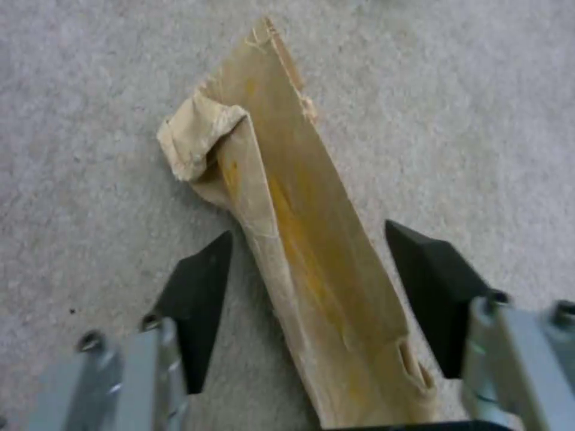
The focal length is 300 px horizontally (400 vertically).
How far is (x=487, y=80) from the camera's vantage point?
0.952ft

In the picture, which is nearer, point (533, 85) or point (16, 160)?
point (16, 160)

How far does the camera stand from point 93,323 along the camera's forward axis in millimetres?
127

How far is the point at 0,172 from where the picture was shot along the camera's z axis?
5.01 inches

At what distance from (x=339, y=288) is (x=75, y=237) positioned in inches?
4.68

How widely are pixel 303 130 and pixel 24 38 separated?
14.3 cm

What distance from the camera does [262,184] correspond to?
123 millimetres

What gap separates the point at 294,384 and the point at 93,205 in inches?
4.68

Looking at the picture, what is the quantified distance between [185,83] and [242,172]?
0.073 metres

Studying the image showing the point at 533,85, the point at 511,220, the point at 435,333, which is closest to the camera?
the point at 435,333

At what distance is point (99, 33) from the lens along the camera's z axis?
0.516 ft

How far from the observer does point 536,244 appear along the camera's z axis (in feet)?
0.850

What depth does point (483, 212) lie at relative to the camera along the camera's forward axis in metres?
0.241

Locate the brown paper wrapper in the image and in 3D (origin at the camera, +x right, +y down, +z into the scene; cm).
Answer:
(299, 240), at (0.5, 0.9, 12.8)

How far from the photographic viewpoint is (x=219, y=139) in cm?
13.0

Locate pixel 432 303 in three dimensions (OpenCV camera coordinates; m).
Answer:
(0.047, 0.022, 0.094)

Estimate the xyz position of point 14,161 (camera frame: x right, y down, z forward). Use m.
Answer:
(-0.121, -0.017, 0.130)

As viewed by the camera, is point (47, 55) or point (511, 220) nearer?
point (47, 55)
